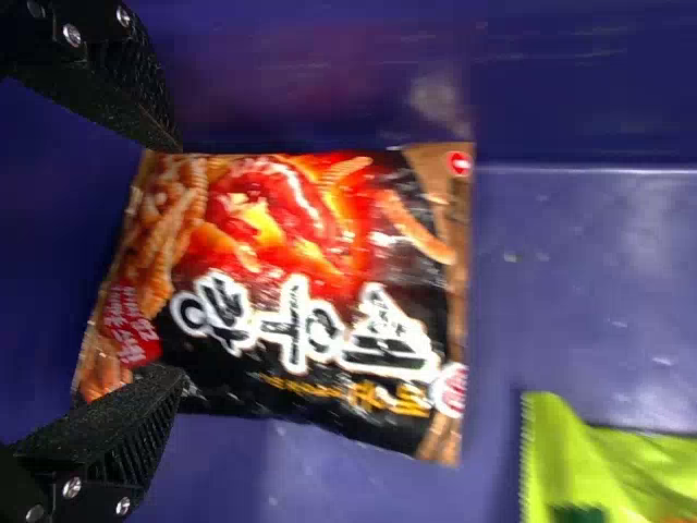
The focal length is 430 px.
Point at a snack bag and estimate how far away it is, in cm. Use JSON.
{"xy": [315, 229], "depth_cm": 21.7}
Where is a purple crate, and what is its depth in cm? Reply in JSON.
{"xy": [598, 295], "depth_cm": 22.7}
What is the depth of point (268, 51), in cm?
18.5
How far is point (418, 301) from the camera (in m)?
0.204
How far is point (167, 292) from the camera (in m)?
0.229
